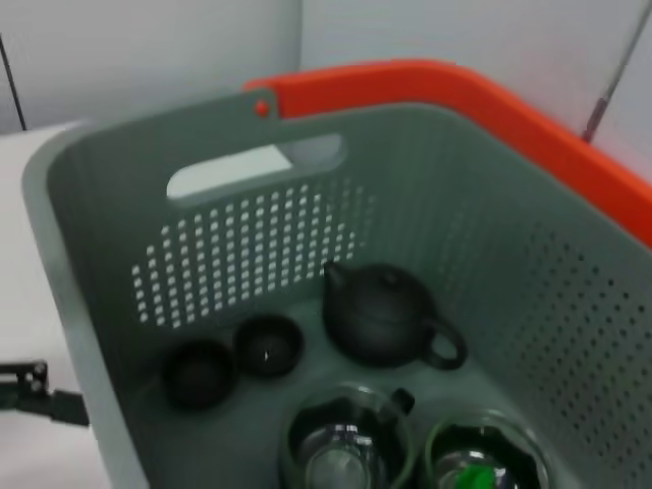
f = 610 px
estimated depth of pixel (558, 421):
40.4 cm
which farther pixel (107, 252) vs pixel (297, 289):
pixel (297, 289)
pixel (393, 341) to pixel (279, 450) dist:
11.3 cm
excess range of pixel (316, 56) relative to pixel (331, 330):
24.1 cm
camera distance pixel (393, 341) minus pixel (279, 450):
6.5 cm
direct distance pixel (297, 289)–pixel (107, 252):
16.4 cm
